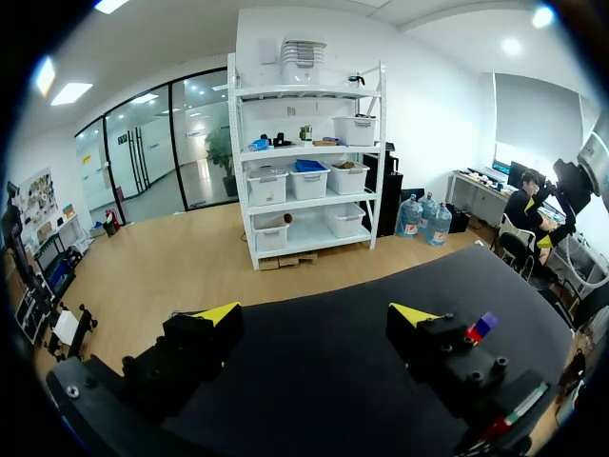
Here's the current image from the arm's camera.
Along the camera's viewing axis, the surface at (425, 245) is 1.884 m out.
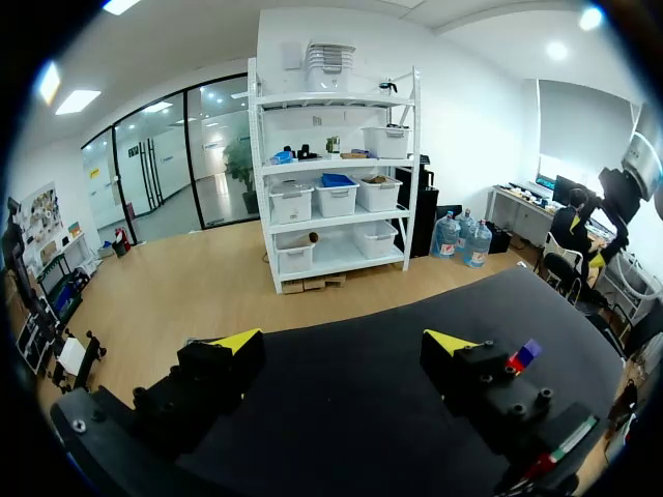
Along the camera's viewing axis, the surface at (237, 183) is 2.573 m out.
